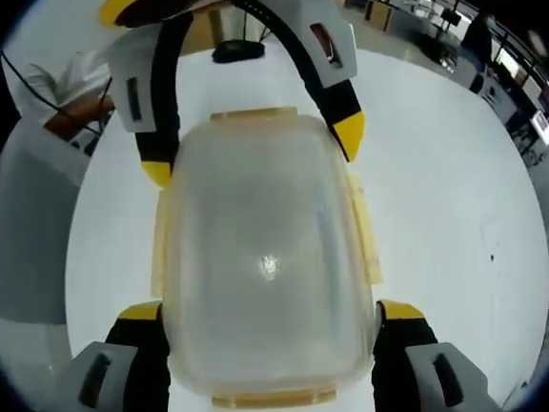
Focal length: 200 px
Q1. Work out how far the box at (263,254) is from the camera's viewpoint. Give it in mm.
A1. 121 mm.

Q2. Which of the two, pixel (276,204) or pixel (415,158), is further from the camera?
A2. Pixel (415,158).

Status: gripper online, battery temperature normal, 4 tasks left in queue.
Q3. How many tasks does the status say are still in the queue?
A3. 4 tasks

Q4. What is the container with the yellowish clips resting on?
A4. It appears to be on the white table.

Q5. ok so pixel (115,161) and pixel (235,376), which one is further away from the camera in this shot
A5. Pixel (115,161).

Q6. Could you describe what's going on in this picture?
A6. Two pairs of black and grey gripper fingers with yellow tips reach in from the top and bottom of the view, around a lidded container on a white table. The room behind looks like an office or lab, with a person at the upper right and part of someone in light clothing at the left.

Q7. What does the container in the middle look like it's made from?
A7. Translucent plastic

